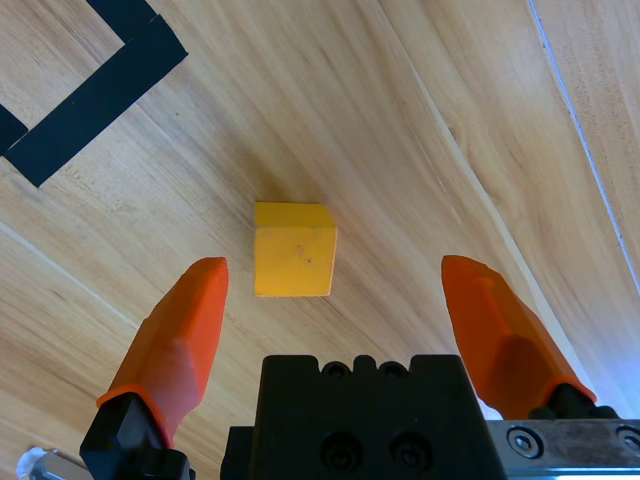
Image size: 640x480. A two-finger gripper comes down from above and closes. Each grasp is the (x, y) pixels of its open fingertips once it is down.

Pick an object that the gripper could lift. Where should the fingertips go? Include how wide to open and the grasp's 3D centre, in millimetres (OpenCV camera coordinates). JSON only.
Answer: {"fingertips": [[231, 239], [340, 239]], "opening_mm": 62, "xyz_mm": [-18, -5, 222]}

